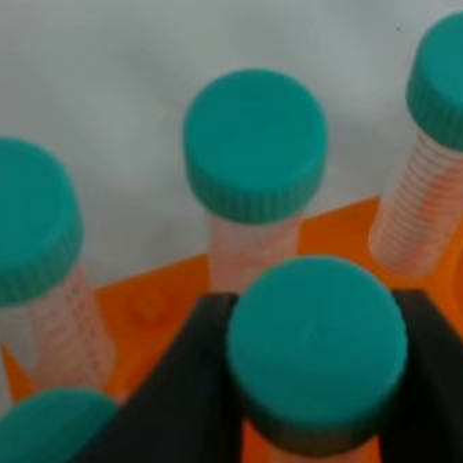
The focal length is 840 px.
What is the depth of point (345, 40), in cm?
28.9
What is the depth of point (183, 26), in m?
0.293
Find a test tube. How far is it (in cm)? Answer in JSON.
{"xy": [316, 350], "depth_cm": 9.0}
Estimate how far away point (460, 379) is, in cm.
8.5
